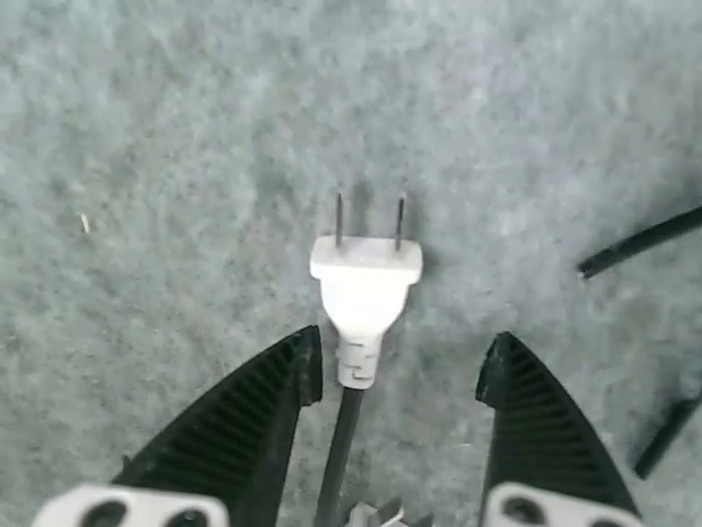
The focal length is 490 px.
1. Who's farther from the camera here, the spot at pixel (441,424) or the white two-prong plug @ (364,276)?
spot at pixel (441,424)
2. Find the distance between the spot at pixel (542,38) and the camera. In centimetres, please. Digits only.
9.7
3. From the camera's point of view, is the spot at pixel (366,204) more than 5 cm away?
yep
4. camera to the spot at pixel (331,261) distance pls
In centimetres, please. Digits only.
10.9
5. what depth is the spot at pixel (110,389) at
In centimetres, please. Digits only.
13.6
